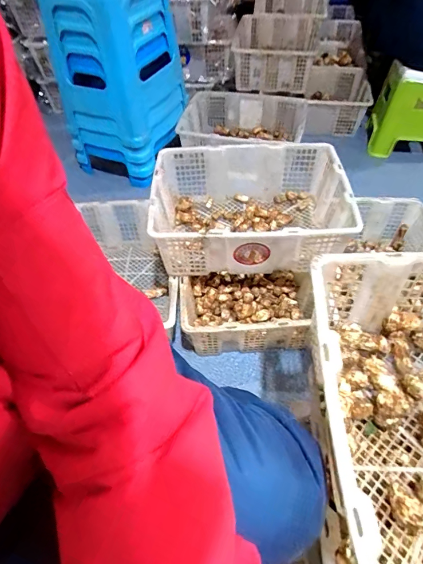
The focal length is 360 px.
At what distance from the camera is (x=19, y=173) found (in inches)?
7.54

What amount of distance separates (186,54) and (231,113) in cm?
29.8

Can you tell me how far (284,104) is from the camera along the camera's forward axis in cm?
148.6

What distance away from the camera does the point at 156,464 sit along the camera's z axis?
8.97 inches

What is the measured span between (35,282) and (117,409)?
0.305ft

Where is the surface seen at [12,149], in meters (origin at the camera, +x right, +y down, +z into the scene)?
(-0.101, -0.067, 0.188)

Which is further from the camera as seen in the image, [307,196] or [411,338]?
[307,196]

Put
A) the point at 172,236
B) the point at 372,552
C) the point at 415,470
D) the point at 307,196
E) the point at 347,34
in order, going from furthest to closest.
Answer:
1. the point at 347,34
2. the point at 307,196
3. the point at 172,236
4. the point at 415,470
5. the point at 372,552

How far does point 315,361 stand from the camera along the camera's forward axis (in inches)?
21.80

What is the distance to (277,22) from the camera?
186.3 cm

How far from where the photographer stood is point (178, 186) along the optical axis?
42.85 inches

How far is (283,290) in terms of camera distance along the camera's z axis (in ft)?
3.35

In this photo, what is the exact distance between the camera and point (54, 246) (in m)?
0.21

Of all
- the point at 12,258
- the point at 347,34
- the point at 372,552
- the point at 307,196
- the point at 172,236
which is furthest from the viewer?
the point at 347,34

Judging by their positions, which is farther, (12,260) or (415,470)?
(415,470)

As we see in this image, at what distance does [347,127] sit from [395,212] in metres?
0.76

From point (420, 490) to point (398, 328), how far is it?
0.22 metres

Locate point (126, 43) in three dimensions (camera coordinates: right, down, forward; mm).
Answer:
(-262, -733, 1145)

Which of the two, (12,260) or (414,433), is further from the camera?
(414,433)

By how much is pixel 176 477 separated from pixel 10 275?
0.515 ft

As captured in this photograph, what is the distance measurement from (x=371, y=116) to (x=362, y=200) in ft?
2.07

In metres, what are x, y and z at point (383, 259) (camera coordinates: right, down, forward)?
(0.237, -0.030, 0.500)

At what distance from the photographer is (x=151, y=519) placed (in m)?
0.21
